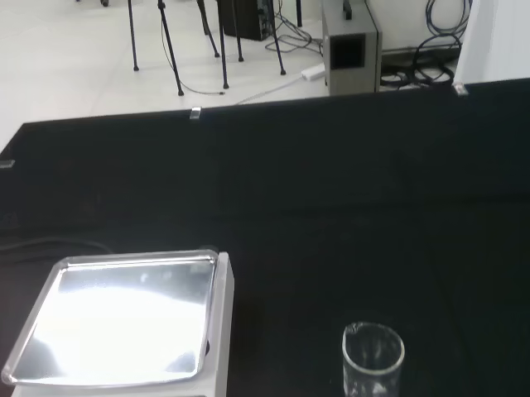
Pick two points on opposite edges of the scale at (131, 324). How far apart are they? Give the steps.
True size ≈ 20.0 cm
Edge pixels: (26, 323), (230, 323)
Size in the image = 230 - 26 = 204 px
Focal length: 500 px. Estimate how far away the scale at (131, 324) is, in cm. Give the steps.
Depth = focal length × true size / size in the image = 500 × 20.0 / 204 = 49.0 cm
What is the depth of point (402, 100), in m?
0.921
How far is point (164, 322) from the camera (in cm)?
48.8
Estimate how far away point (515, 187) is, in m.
0.704
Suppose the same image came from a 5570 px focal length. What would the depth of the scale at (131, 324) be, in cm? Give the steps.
Depth = focal length × true size / size in the image = 5570 × 20.0 / 204 = 546.1 cm
